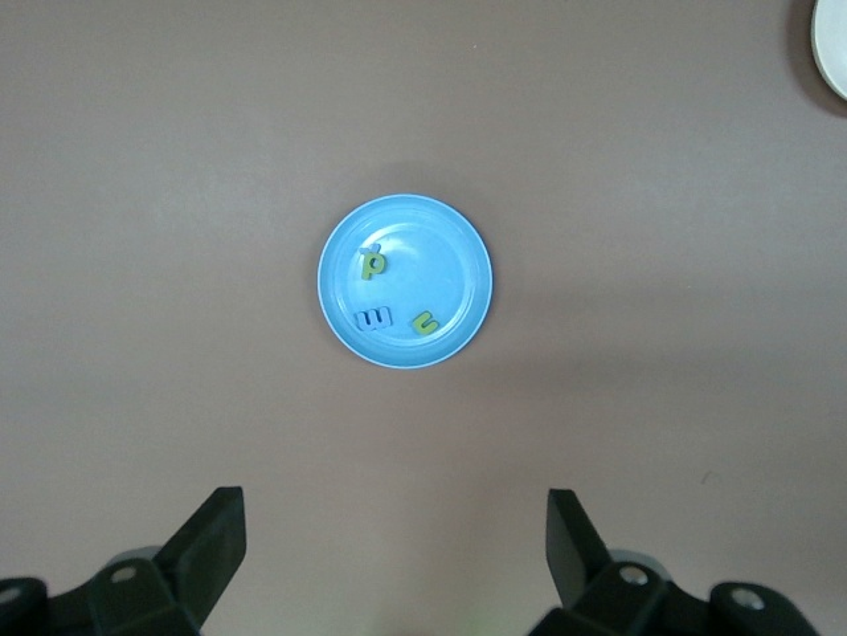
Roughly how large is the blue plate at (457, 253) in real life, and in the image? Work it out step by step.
Actual size ≈ 20.2 cm
Edge pixels: (316, 282), (492, 282)
Apparent size = 492 - 316 = 176 px
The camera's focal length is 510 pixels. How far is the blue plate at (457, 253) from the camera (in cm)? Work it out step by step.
Distance from the camera = focal length * actual size / apparent size = 510 * 20.2 / 176 = 58.5 cm
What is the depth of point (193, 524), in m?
0.126
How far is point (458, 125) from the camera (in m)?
0.584
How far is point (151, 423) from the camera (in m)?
0.635
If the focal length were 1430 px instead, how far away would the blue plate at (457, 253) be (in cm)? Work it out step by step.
Distance from the camera = focal length * actual size / apparent size = 1430 * 20.2 / 176 = 164.1 cm
